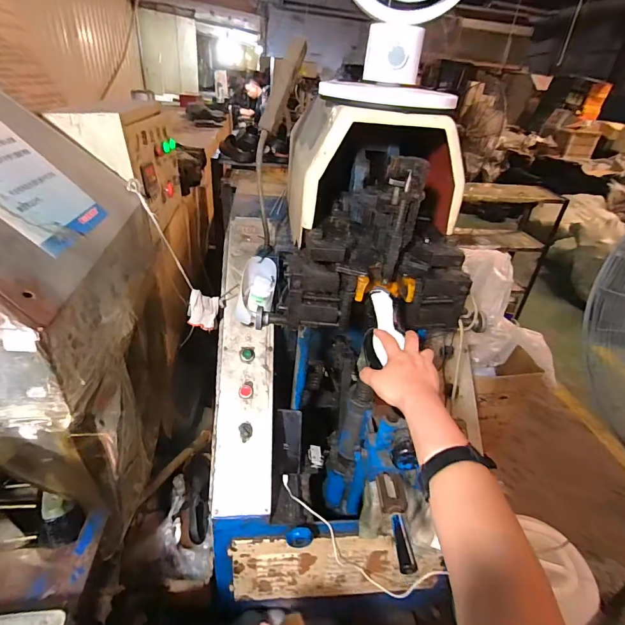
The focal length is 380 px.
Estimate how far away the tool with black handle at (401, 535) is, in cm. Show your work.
Endpoints: (387, 472), (407, 575)
Real span ~ 16.8 cm
Span in pixels = sqrt((407 - 387)**2 + (575 - 472)**2) = 105 px
Distance = focal length * real span / span in pixels = 380 * 16.8 / 105 = 60.8 cm
